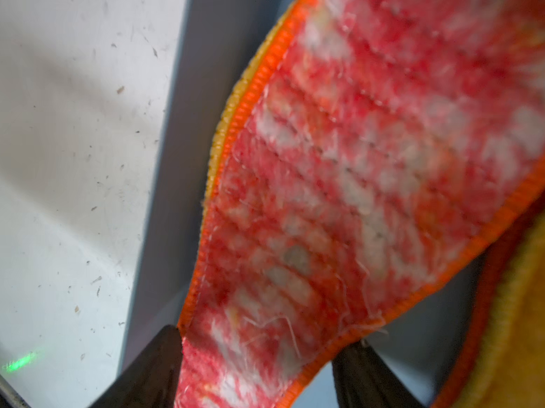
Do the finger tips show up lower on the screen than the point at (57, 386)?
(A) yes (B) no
B
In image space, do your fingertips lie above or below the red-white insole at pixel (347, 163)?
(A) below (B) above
A
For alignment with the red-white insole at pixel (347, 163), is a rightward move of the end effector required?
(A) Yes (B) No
A
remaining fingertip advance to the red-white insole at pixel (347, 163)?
11 mm.
